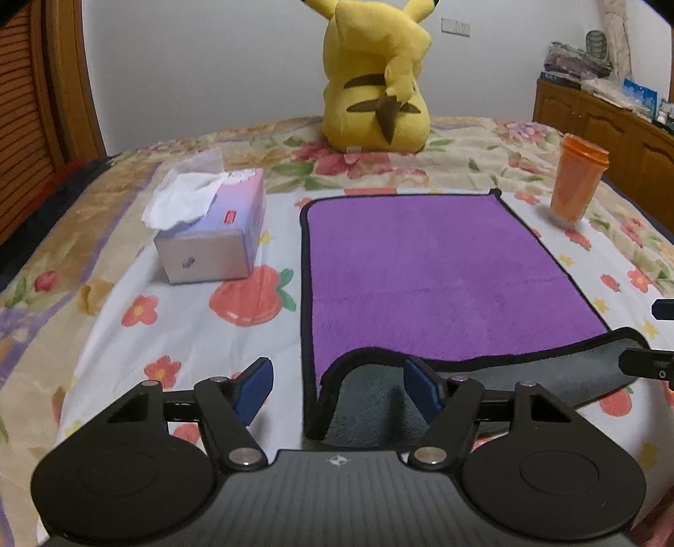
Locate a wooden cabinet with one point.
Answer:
(603, 126)

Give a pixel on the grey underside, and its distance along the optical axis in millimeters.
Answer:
(371, 404), 160 millimeters

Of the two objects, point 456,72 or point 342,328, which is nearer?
point 342,328

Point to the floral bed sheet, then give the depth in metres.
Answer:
(177,337), 0.236 metres

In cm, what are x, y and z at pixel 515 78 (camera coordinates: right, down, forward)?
(102.2, -124.6, 130.2)

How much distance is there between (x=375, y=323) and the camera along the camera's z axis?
0.25 m

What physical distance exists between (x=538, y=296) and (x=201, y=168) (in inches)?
15.35

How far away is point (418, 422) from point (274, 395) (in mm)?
98

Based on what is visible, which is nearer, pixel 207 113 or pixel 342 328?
pixel 342 328

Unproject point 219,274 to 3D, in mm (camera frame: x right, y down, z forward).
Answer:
(-116, -17, 283)

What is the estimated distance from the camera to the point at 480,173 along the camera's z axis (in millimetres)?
553

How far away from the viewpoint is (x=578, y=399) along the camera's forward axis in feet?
0.57

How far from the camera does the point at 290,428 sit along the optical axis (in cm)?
18.4

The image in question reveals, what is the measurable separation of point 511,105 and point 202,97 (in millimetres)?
1736

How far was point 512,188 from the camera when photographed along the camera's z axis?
502 mm

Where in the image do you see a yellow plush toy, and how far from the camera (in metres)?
[375,80], 0.516 metres

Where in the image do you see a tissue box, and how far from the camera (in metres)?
[215,227], 0.257 metres

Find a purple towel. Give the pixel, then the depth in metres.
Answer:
(442, 269), 0.294 metres

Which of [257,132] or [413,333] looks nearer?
[413,333]

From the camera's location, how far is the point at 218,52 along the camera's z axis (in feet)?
3.61

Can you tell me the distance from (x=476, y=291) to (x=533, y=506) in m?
0.26

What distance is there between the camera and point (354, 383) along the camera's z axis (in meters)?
0.17

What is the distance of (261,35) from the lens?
1081 millimetres
